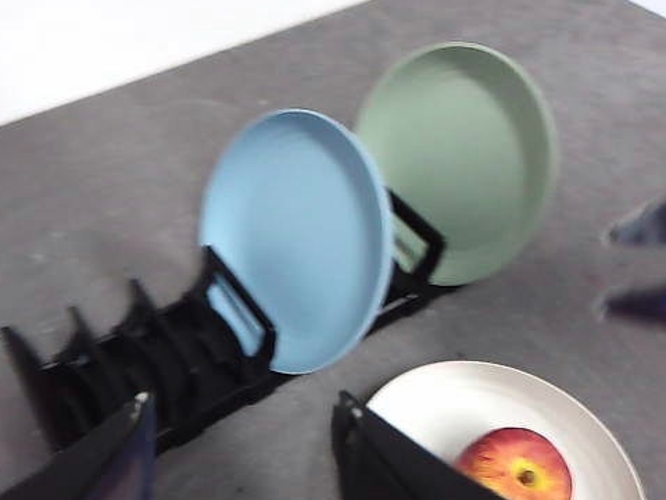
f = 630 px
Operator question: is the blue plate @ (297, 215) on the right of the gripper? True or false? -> true
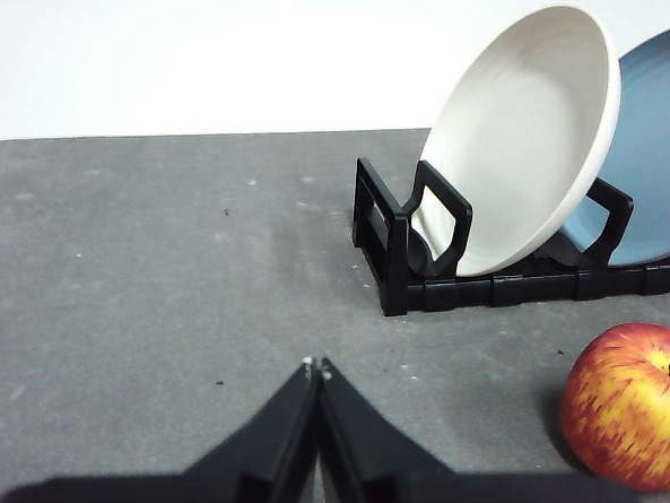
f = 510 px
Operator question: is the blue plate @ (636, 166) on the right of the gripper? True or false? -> true
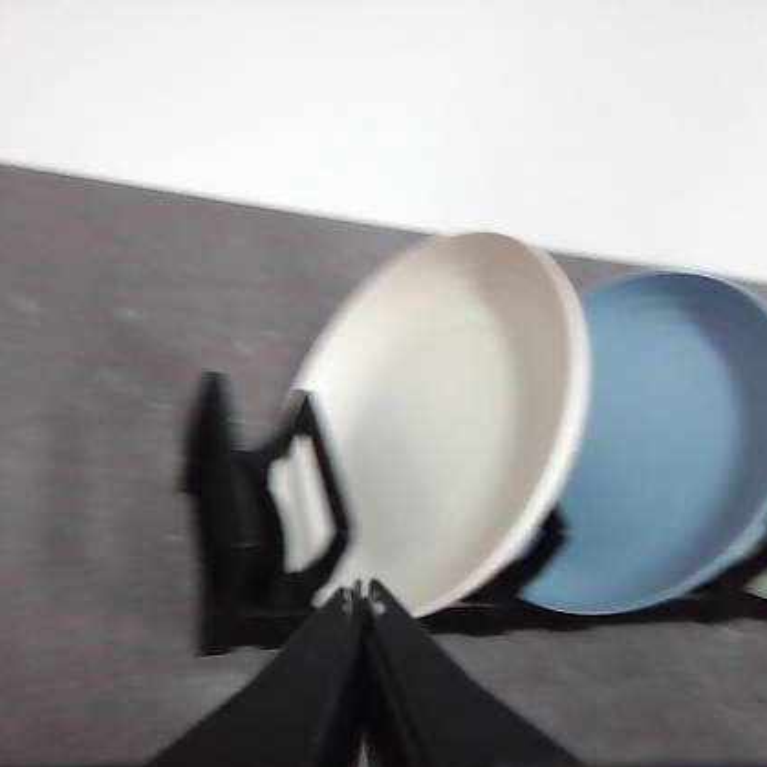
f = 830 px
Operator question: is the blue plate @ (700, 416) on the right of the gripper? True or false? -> true
